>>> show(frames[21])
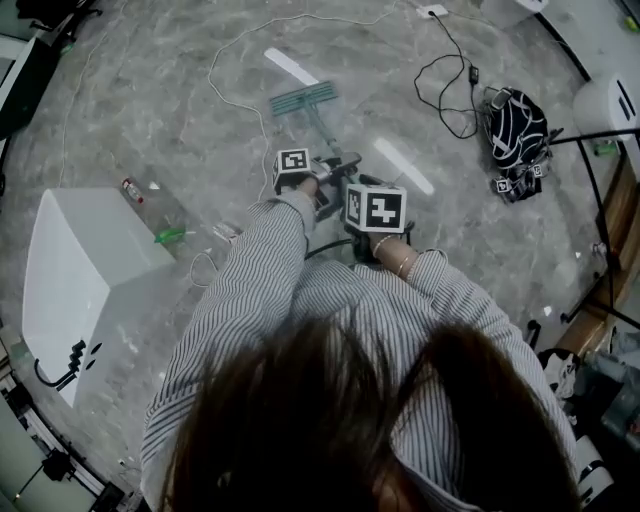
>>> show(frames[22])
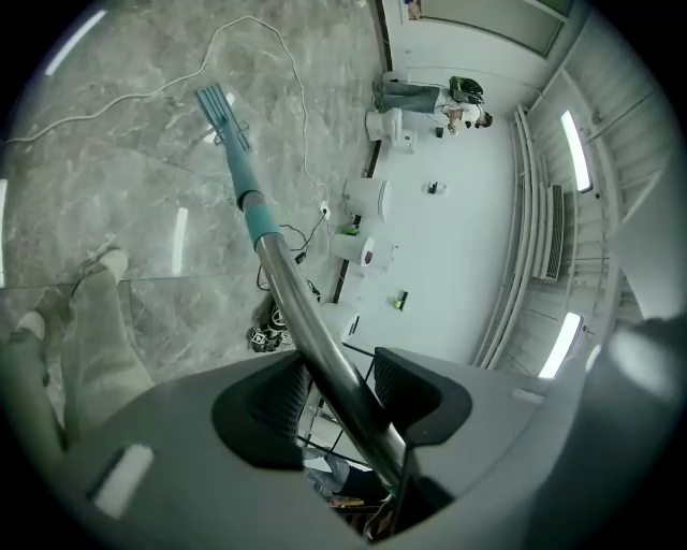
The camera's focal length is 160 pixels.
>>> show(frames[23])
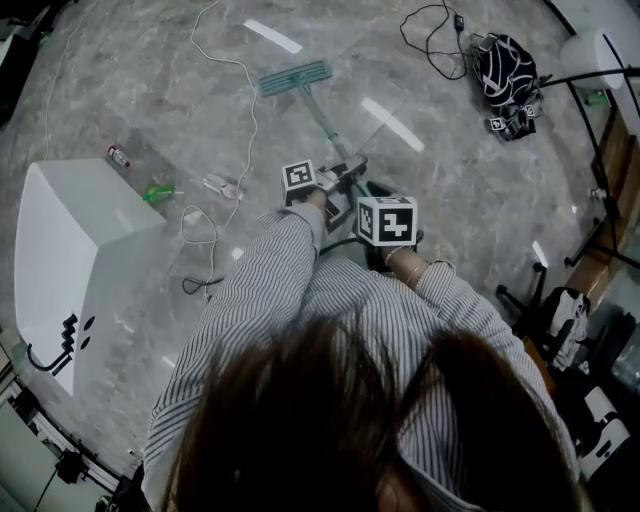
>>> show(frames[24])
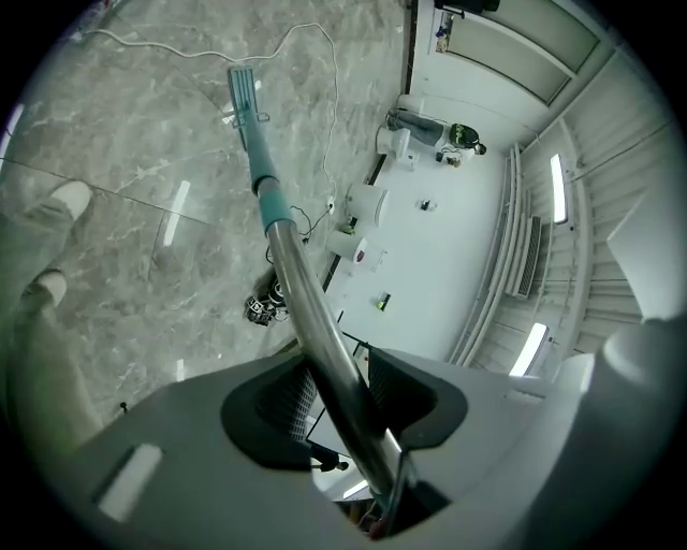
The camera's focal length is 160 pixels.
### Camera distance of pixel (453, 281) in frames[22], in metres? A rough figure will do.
2.1m

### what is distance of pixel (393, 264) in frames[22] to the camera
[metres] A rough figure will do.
2.4m

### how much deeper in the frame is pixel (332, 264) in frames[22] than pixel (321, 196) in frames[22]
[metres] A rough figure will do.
0.8m

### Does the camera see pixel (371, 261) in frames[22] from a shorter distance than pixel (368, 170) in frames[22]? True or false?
true

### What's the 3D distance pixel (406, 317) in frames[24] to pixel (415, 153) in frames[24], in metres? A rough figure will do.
2.7m

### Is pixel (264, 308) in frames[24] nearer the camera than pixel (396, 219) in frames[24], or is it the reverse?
pixel (264, 308) in frames[24]

